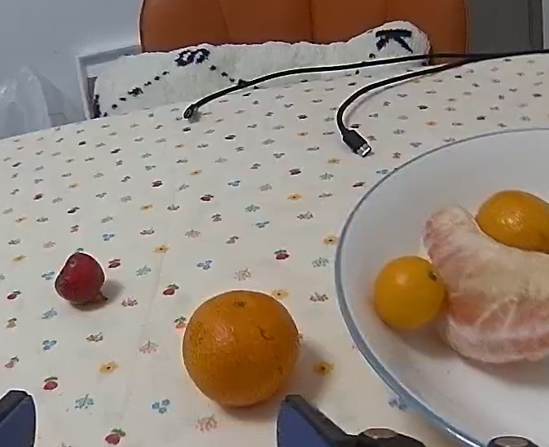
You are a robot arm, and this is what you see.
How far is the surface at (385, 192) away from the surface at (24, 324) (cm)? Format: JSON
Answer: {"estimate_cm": 18.0}
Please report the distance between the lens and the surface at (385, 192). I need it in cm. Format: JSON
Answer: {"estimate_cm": 25.8}
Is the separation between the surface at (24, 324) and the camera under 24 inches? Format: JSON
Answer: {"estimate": true}
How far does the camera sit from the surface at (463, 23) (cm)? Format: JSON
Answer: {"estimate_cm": 69.9}
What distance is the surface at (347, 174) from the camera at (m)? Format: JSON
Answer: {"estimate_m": 0.357}
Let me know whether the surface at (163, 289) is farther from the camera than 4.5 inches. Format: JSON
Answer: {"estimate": true}
